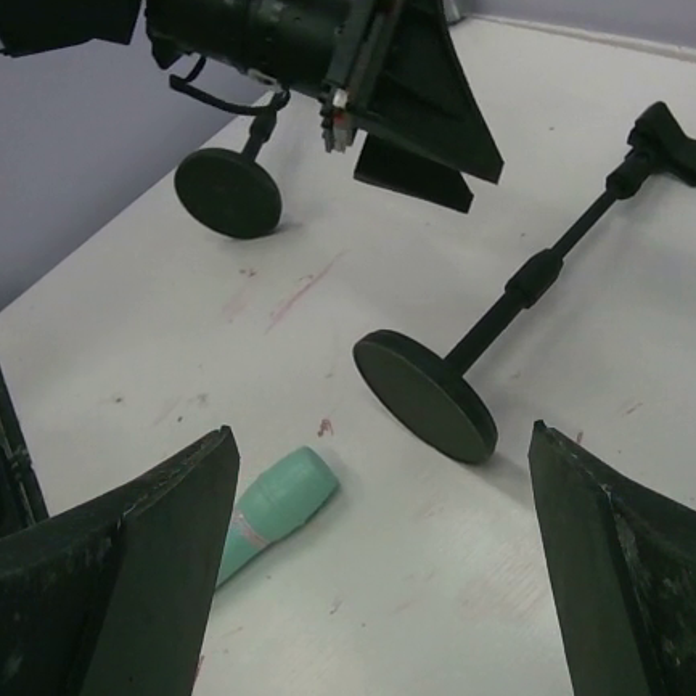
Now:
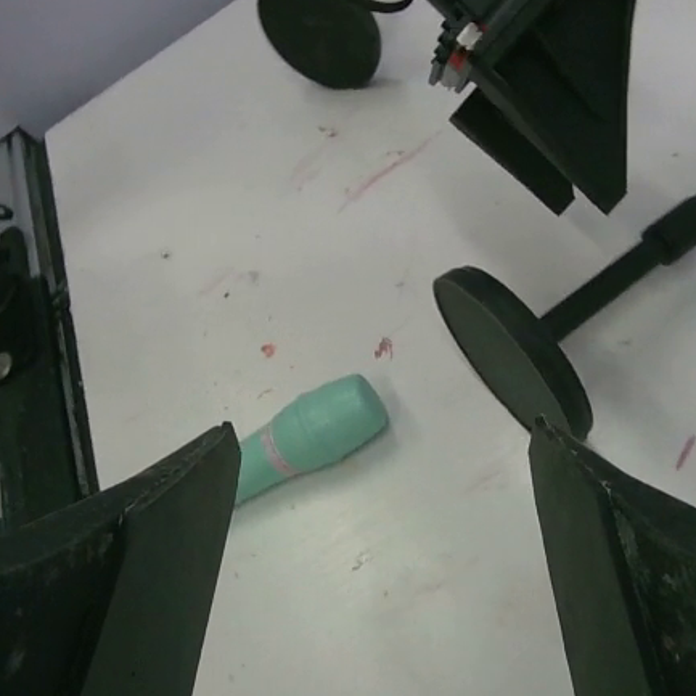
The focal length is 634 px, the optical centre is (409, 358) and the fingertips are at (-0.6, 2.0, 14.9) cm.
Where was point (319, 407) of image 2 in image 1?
[278, 480]
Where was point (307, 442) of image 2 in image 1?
[274, 511]
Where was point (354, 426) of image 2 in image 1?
[311, 489]
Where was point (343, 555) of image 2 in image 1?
[319, 603]
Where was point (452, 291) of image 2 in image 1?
[370, 351]
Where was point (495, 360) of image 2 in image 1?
[417, 405]
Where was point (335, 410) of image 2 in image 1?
[292, 480]
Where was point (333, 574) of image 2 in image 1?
[314, 623]
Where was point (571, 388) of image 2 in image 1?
[483, 415]
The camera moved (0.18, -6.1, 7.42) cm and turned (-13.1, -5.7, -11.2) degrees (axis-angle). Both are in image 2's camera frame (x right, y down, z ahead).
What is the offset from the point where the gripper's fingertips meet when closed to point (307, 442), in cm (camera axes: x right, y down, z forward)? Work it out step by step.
Match in image 1: (274, 511)
Lens distortion: small
With the camera's turn undone = (274, 511) rotated by (13.1, 5.7, 11.2) degrees = (329, 341)
Parallax in y = 341 - 442 = -101 px
Pixels from centre = 341 - 358 = -17 px
Depth = (focal length · move down - pixels from centre · move ahead) / parallax = (634 · (-6.1) - (-17) · 7.42) / (-101) = (-3867.4 - (-126.14)) / (-101) = -3741.26 / (-101) = 37.0 cm
Right of the camera = (x - centre x) · depth / focal length = (307 - 409) · 37.0 / 634 = -6.0 cm
Down from the camera = (y - centre y) · depth / focal length = (442 - 358) · 37.0 / 634 = 4.9 cm
Offset = (right, down, depth) - fingertips = (-6.0, 4.9, 37.0) - (-0.6, 2.0, 14.9) = (-5.4, 2.9, 22.1) cm
Between the fingers? no
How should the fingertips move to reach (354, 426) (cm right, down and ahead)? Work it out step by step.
Match in image 1: (311, 489)
Lens distortion: small
With the camera's turn undone = (311, 489) rotated by (13.1, 5.7, 11.2) degrees = (367, 328)
Parallax in y = 328 - 426 = -98 px
Pixels from centre = 328 - 358 = -30 px
Depth = (focal length · move down - pixels from centre · move ahead) / parallax = (634 · (-6.1) - (-30) · 7.42) / (-98) = (-3867.4 - (-222.6)) / (-98) = -3644.8 / (-98) = 37.2 cm
Right of the camera = (x - centre x) · depth / focal length = (354 - 409) · 37.2 / 634 = -3.2 cm
Down from the camera = (y - centre y) · depth / focal length = (426 - 358) · 37.2 / 634 = 4.0 cm
Offset = (right, down, depth) - fingertips = (-3.2, 4.0, 37.2) - (-0.6, 2.0, 14.9) = (-2.6, 2.0, 22.3) cm
Between the fingers? no
